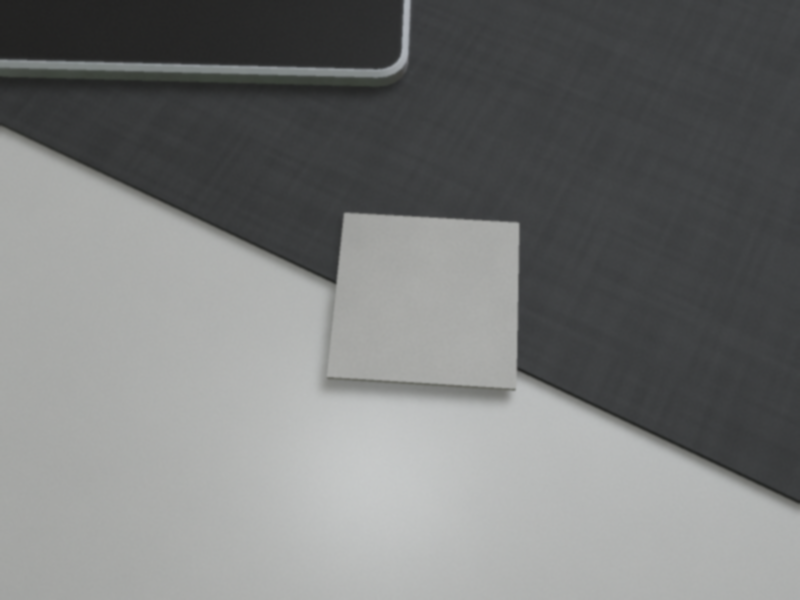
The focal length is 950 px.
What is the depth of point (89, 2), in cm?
33.8
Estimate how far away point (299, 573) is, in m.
0.266
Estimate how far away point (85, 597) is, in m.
0.263
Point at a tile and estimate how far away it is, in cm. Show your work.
Position in the image: (426, 302)
Endpoints: (335, 296), (517, 306)
Apparent size = √((517 - 335)² + (306 - 296)²) = 182 px
Physical size ≈ 5.7 cm
Distance = focal length · physical size / apparent size = 950 · 5.7 / 182 = 29.8 cm
